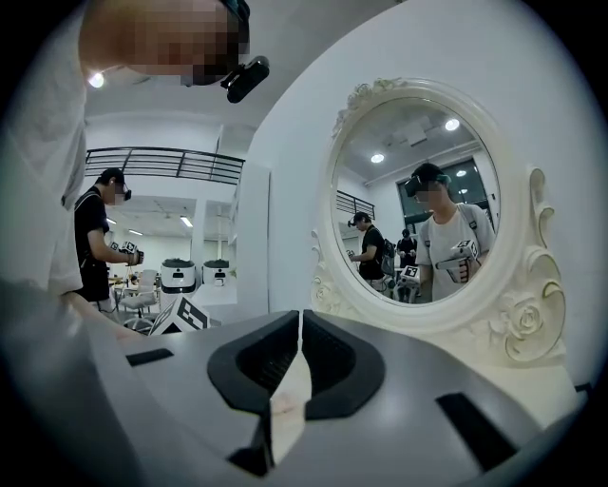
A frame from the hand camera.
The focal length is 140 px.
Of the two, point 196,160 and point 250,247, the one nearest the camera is point 250,247.
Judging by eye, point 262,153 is five feet from the camera.
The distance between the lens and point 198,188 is eight feet.
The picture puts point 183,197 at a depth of eight feet.
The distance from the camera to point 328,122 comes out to two feet.
